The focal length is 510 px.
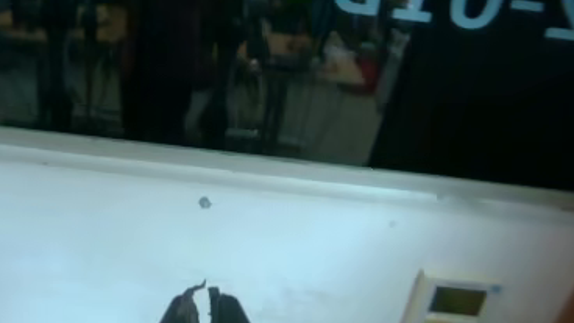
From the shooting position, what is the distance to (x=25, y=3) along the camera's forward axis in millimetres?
605

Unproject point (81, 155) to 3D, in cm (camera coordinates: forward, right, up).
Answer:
(68.5, -29.1, 0.8)

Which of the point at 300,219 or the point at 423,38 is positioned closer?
the point at 423,38

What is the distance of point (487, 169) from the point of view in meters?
0.779

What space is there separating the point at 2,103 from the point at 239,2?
1.202 feet

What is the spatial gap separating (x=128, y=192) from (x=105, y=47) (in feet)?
0.696

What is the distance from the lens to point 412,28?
0.671 metres

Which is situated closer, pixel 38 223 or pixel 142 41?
pixel 142 41

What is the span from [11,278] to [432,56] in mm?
716

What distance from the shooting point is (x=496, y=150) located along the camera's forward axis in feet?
2.514

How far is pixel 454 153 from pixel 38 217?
619 millimetres

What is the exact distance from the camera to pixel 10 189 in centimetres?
69.9

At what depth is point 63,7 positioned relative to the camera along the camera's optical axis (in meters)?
0.612

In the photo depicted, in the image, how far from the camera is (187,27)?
64.2cm

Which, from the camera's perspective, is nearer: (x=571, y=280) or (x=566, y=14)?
(x=566, y=14)

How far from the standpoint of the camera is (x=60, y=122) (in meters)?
0.687

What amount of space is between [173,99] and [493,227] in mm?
494

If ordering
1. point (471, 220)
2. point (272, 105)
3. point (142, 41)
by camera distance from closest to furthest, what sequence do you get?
point (142, 41), point (272, 105), point (471, 220)

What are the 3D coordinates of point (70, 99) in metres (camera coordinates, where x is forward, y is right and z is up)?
(0.672, -0.303, 0.087)

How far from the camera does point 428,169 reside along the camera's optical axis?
772mm

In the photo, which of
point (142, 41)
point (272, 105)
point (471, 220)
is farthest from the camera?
point (471, 220)

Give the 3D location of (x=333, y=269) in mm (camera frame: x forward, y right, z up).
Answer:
(807, 67, -164)

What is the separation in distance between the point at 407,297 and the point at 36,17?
2.256 feet
